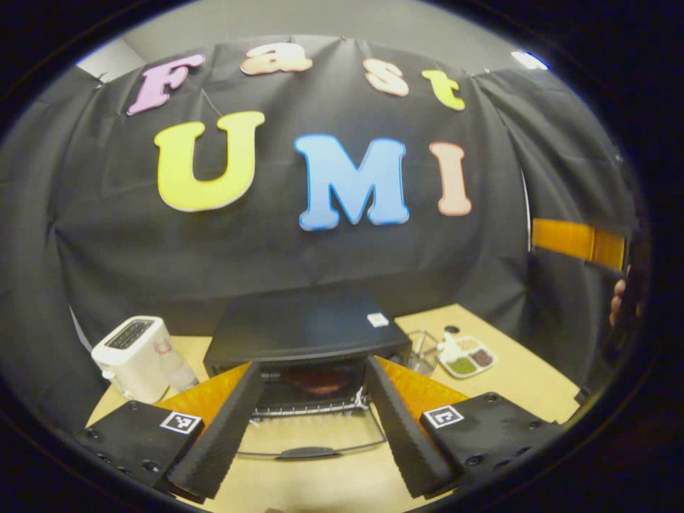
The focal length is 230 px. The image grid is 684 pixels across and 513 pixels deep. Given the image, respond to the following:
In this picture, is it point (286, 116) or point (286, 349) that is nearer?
point (286, 349)

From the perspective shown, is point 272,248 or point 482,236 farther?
point 482,236

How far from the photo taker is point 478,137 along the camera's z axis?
2.450 ft

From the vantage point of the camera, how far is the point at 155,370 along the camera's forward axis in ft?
1.067

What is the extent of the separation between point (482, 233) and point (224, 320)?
98.3 centimetres

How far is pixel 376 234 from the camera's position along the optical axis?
70.0 cm

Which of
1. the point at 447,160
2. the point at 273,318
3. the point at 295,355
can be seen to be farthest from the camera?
the point at 447,160

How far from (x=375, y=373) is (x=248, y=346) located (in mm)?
279

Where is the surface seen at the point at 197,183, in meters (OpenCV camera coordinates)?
(-0.403, -0.245, 0.527)

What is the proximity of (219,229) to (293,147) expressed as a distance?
1.140 ft

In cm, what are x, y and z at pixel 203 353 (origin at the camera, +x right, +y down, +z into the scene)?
(-40.2, 33.4, 52.9)

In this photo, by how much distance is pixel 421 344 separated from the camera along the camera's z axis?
0.494m

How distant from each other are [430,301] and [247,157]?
84.8cm

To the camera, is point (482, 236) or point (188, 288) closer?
point (188, 288)

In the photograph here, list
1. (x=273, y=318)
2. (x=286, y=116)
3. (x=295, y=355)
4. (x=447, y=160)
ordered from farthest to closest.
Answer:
(x=447, y=160) → (x=286, y=116) → (x=273, y=318) → (x=295, y=355)

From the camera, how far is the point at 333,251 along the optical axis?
0.679 m

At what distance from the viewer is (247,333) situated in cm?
37.1

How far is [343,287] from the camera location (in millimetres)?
715

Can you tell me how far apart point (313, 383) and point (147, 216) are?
27.05 inches

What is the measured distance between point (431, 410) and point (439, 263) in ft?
2.616

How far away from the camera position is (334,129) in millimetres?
606

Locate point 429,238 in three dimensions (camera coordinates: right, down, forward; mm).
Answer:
(308, -72, 759)

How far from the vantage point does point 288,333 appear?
378 millimetres
